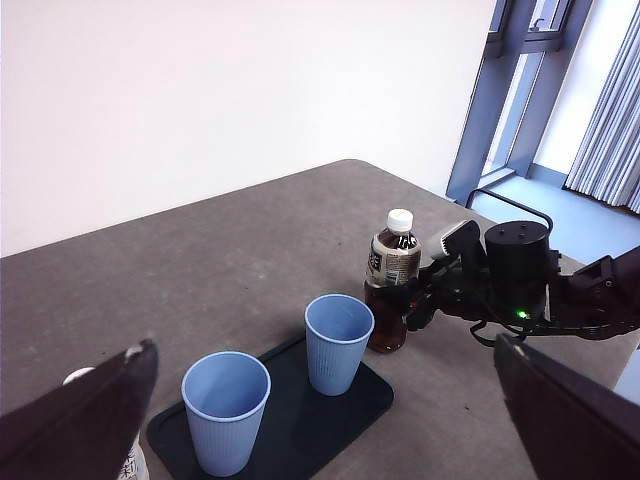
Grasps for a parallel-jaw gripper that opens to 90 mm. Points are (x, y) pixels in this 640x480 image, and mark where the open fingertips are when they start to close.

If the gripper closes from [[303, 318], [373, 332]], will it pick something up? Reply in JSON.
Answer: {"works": true}

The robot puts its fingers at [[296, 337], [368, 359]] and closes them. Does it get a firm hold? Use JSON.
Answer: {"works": true}

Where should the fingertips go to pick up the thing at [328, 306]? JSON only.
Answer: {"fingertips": [[300, 327], [372, 341]]}

